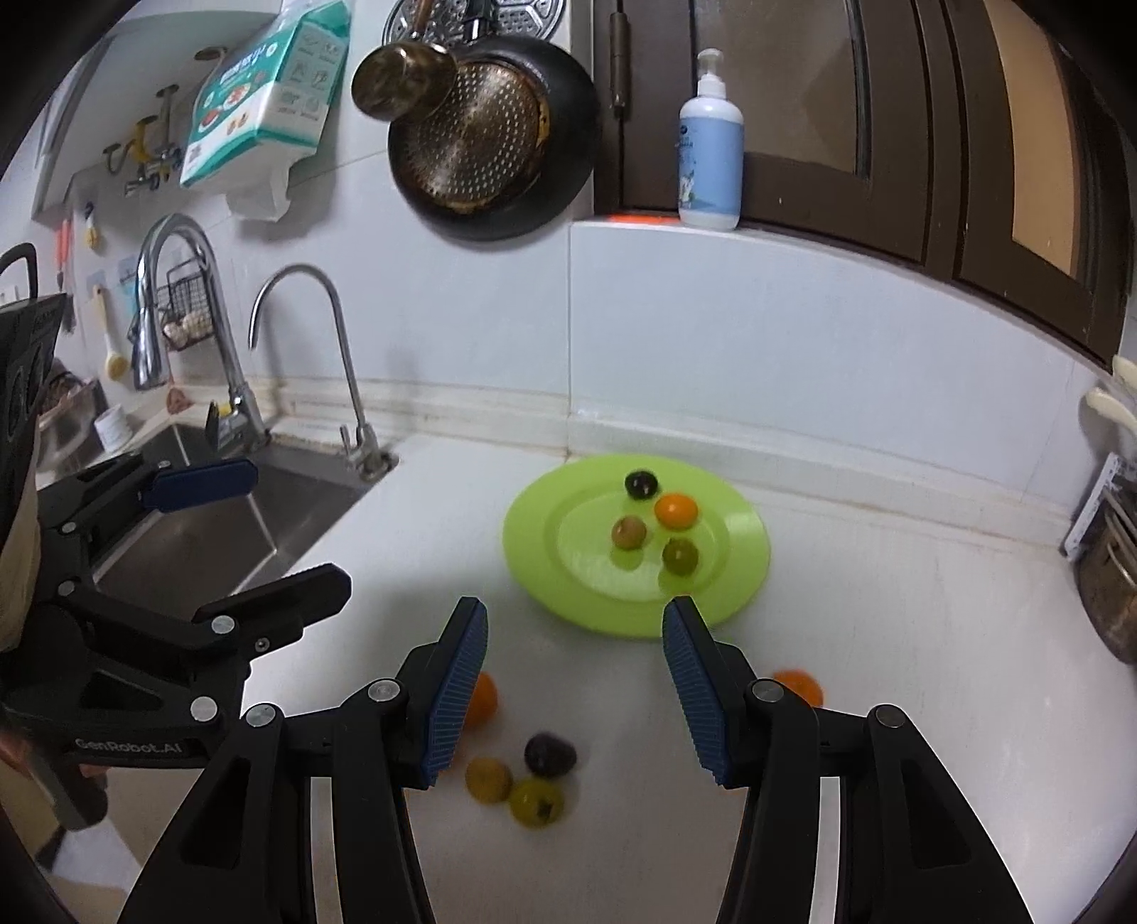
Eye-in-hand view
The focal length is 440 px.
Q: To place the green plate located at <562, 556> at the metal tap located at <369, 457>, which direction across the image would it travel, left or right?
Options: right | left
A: left
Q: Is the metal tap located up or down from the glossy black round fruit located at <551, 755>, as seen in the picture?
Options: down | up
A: up
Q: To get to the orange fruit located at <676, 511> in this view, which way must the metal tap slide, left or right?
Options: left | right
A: right
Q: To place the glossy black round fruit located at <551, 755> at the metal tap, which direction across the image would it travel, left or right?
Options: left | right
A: left
